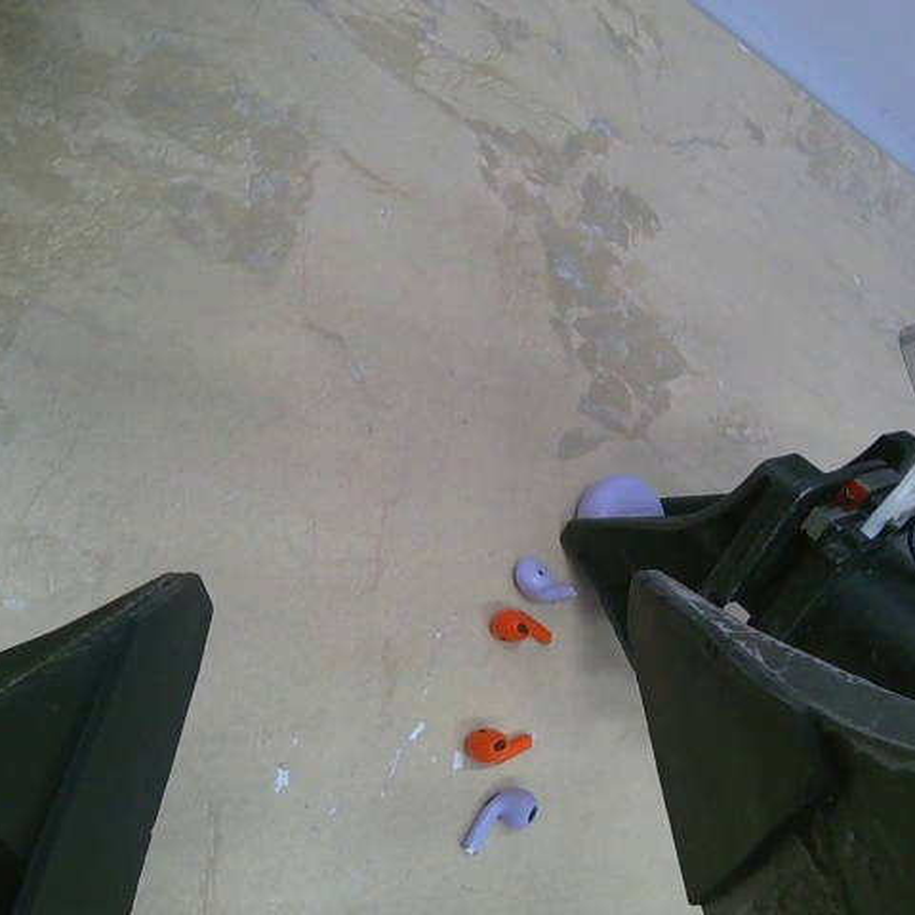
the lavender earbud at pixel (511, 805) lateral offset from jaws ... Right: 3.2 centimetres.
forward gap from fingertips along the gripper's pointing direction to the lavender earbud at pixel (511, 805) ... 1.4 centimetres.
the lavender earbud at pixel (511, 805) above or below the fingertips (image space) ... Below.
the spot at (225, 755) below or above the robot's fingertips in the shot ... Below.
